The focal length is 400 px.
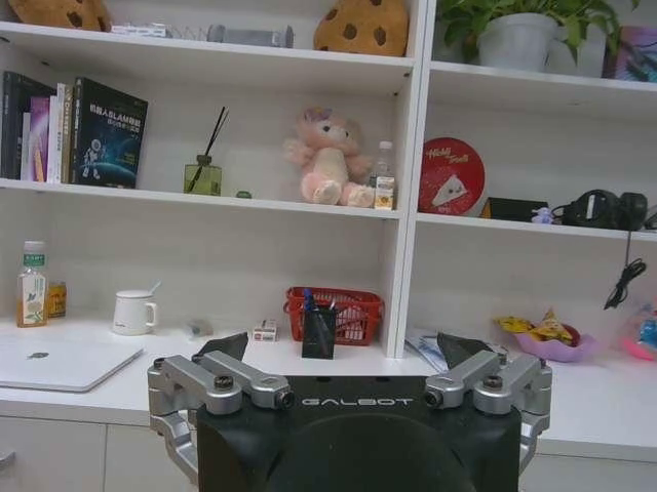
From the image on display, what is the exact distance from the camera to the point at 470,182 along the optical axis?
1.09m

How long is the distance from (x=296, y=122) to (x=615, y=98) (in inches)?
31.42

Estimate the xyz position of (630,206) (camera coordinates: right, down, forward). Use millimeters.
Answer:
(743, -102, 962)

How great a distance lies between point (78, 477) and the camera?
61.1cm

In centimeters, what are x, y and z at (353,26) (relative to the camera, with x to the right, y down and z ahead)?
(7.6, -56.6, 101.3)

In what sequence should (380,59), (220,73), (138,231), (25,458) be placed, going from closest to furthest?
(25,458) → (380,59) → (220,73) → (138,231)

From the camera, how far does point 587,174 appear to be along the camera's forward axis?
1157 millimetres

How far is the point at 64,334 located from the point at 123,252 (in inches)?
12.17

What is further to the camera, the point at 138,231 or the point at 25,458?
the point at 138,231

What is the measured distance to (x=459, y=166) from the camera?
1.08m

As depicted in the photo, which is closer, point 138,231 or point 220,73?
point 220,73

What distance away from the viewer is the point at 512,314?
1.19 m

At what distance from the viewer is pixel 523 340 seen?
3.485 feet

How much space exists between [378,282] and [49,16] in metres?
1.03

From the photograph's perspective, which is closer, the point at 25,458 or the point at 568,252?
the point at 25,458

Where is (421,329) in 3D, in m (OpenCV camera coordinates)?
(0.282, 0.233, 1.158)

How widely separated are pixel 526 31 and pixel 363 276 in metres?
0.72

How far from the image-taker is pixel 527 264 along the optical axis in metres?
1.18

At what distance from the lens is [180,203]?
3.678ft

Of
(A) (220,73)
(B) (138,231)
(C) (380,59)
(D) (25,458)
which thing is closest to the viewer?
(D) (25,458)

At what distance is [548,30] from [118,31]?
3.366 feet

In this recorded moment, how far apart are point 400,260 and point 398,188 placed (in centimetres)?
17.8

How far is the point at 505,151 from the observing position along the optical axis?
114.7cm
